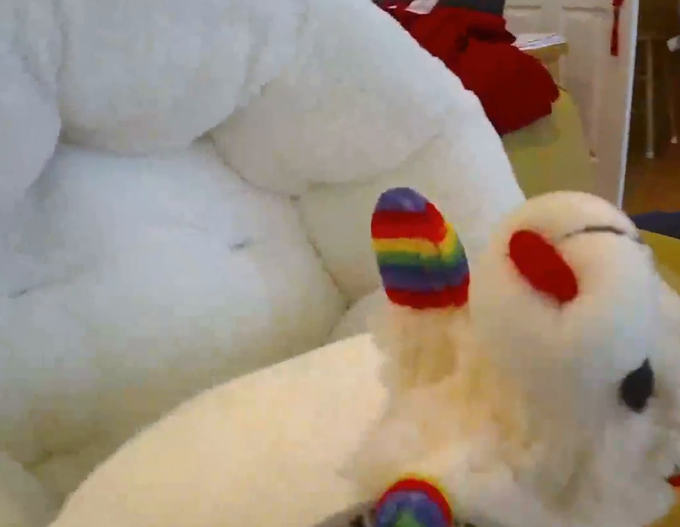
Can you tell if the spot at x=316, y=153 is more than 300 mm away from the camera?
yes
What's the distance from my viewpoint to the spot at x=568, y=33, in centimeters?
248.7 cm
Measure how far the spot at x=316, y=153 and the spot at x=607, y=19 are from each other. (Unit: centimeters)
231.3 cm
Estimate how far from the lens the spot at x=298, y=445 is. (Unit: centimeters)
23.7 cm
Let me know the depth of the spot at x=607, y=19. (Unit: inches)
91.8 in
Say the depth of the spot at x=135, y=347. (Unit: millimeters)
405 mm
